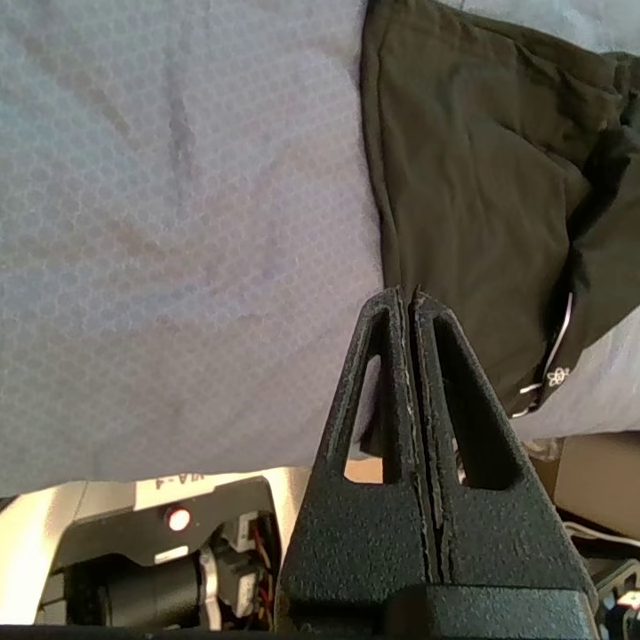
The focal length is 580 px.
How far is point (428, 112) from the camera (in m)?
0.338
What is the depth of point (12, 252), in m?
0.233
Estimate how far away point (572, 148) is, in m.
0.449
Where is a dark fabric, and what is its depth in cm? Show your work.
Position in the image: (572, 163)
Endpoints: (513, 411), (596, 54)
Size in the image = sqrt((596 - 513)**2 + (411 - 54)**2) = 367 px
Physical size ~ 28.2 cm
Distance from the camera = focal length * physical size / size in the image = 580 * 28.2 / 367 = 44.6 cm
